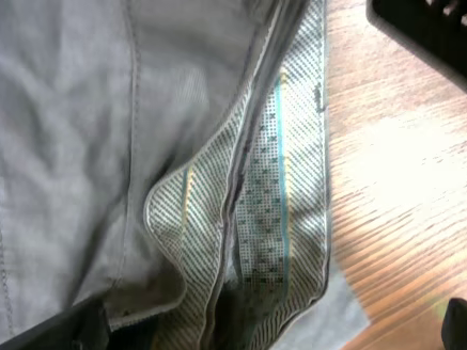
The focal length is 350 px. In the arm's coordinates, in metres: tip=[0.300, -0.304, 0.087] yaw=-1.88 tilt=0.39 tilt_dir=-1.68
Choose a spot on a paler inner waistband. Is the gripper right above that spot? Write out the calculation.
Paler inner waistband: at (255, 213)
Going straight down, the gripper lands at: (212, 201)
Offset right in the image: about 0.024 m
Offset up in the image: about -0.012 m
Image right, in the arm's axes = (cos(yaw), sin(yaw)) = (cos(-1.88), sin(-1.88)) = (-0.304, -0.953)
Image up, in the arm's axes = (-sin(yaw), cos(yaw)) = (0.953, -0.304)
Move = offset right * image right + offset up * image up = 0.024 * (-0.304, -0.953) + (-0.012) * (0.953, -0.304) = (-0.019, -0.019) m
Target = tip + move = (0.300, -0.304) + (-0.019, -0.019) = (0.281, -0.323) m
Distance to move = sqrt((-0.019)^2 + (-0.019)^2) = 0.027 m
Lined up (within 0.02 m)? 0.027 >= 0.02, so no
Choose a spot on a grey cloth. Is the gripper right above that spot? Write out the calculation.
Grey cloth: at (53, 127)
Going straight down, the gripper lands at: (212, 201)
Offset right in the image: about -0.061 m
Offset up in the image: about 0.039 m
Image right, in the arm's axes = (cos(yaw), sin(yaw)) = (cos(-1.88), sin(-1.88)) = (-0.304, -0.953)
Image up, in the arm's axes = (-sin(yaw), cos(yaw)) = (0.953, -0.304)
Move = offset right * image right + offset up * image up = -0.061 * (-0.304, -0.953) + 0.039 * (0.953, -0.304) = (0.056, 0.046) m
Target = tip + move = (0.300, -0.304) + (0.056, 0.046) = (0.356, -0.258) m
Distance to move = sqrt(0.056^2 + 0.046^2) = 0.072 m
Lined up (within 0.02 m)? 0.072 >= 0.02, so no
